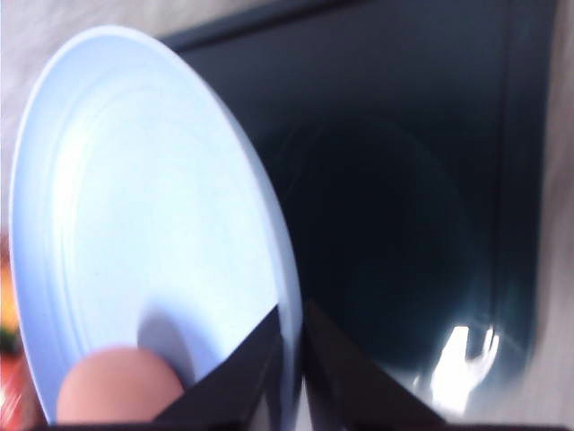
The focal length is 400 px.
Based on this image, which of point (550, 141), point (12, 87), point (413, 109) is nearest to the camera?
point (550, 141)

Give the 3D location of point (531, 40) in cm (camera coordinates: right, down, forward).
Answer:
(7.5, -5.5, 13.0)

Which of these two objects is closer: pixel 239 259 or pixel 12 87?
pixel 239 259

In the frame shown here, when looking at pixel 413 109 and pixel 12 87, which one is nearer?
pixel 413 109

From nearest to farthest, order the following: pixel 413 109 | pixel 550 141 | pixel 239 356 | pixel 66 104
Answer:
pixel 239 356
pixel 550 141
pixel 413 109
pixel 66 104

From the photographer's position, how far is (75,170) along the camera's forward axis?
20.4 centimetres

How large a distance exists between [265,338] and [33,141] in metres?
0.17

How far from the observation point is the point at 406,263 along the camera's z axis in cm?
15.8

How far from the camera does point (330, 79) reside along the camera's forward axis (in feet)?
0.58

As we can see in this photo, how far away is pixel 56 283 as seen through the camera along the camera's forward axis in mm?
225

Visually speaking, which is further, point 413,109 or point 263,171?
point 413,109

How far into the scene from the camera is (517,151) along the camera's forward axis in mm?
134

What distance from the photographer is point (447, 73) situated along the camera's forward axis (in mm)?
149

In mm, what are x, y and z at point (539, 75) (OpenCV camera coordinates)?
(77, -44, 129)

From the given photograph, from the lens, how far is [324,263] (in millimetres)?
181

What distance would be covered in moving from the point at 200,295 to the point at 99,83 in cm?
9.6

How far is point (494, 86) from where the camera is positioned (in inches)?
5.49

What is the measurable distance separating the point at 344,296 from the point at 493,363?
0.197 ft

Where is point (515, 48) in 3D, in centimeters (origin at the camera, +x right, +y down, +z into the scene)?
(7.2, -5.4, 13.2)

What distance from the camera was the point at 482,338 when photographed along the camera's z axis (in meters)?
0.14

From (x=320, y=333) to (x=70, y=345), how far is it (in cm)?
17.9

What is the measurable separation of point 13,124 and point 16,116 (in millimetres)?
10

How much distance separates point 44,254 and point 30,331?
1.62 inches
